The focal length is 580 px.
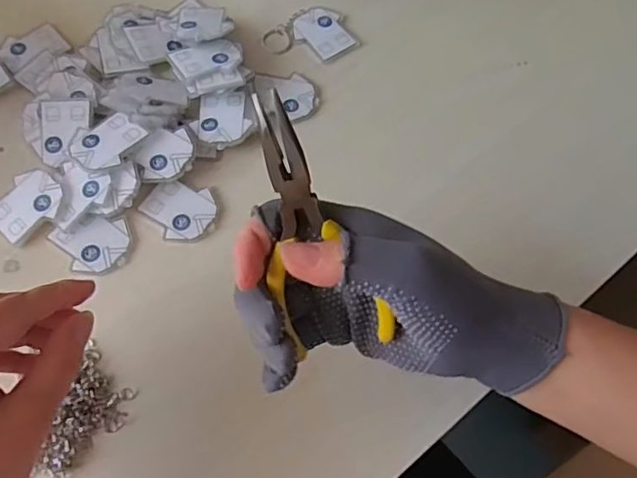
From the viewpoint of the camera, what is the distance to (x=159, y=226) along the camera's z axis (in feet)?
1.301

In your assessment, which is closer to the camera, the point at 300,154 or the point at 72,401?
the point at 300,154

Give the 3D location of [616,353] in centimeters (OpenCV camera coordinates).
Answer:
(14.2, 5.5, 27.7)

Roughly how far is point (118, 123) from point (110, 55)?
0.070 metres

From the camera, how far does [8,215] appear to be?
390 mm

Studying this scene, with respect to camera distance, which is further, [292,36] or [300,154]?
[292,36]

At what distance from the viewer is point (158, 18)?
46.2 cm

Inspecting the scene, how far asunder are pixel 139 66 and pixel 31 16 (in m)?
0.112

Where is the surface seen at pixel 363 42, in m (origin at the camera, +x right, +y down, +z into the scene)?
(0.038, -0.165, 0.490)

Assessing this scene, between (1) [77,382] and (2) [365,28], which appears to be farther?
(2) [365,28]

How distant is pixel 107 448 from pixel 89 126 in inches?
8.79

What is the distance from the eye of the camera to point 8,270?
0.377 m

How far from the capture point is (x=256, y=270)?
0.831ft

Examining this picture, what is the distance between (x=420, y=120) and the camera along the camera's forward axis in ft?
1.491

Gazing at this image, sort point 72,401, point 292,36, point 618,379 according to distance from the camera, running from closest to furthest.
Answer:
point 618,379, point 72,401, point 292,36

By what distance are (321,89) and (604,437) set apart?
1.022 feet

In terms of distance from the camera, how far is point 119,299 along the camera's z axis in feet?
1.234

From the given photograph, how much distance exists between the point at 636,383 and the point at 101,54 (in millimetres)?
422

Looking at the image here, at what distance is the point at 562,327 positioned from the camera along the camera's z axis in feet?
0.891

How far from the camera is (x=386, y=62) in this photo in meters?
0.479

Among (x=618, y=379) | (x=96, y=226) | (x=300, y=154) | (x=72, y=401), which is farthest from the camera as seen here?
(x=96, y=226)

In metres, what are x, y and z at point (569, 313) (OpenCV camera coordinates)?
(0.119, 0.036, 0.277)

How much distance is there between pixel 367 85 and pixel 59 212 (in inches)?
9.87
